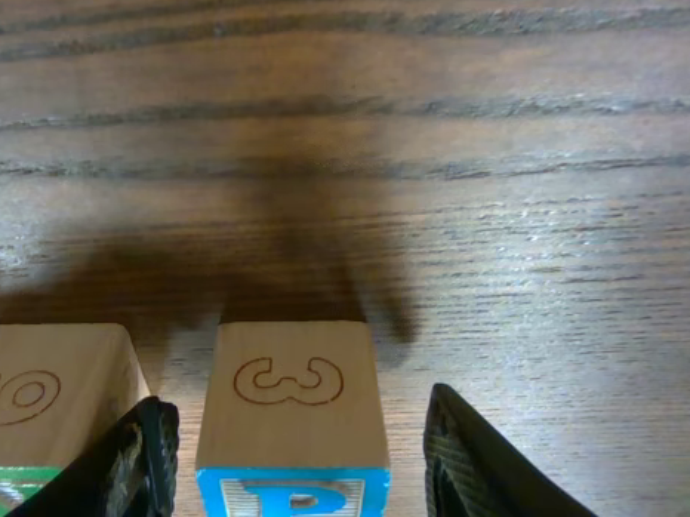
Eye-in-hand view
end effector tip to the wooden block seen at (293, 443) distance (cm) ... 2.1
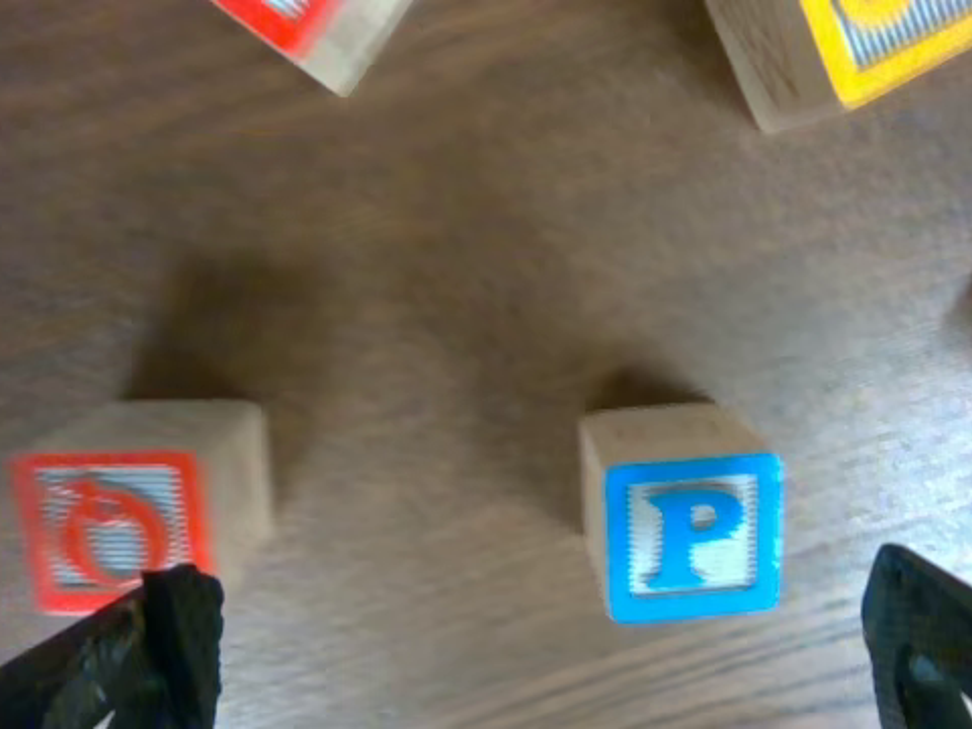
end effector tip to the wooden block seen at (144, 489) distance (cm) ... 6.5
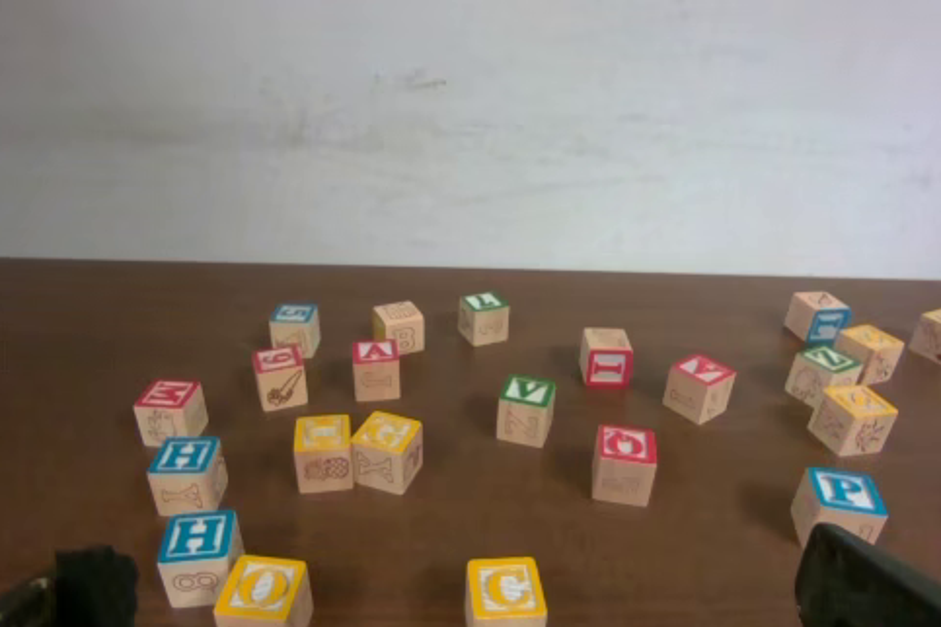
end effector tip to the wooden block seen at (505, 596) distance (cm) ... 18.0
